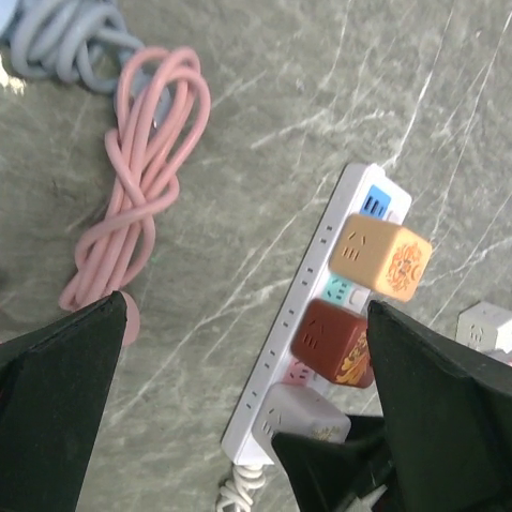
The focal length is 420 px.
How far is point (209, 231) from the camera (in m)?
0.332
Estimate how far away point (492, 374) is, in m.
0.082
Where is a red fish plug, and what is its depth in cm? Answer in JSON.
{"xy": [333, 341], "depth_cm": 34.2}
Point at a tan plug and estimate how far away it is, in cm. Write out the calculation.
Pixel: (387, 260)
Edges: (338, 237), (422, 273)
Size in the image = sqrt((422 - 338)**2 + (273 - 237)**2) = 91 px
Physical size ~ 7.7 cm
Depth = focal length * physical size / size in the image = 420 * 7.7 / 91 = 35.5 cm
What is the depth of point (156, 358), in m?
0.339
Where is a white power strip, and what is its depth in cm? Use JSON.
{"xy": [280, 330], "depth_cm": 38.9}
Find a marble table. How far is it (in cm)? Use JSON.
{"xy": [242, 137], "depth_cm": 32.4}
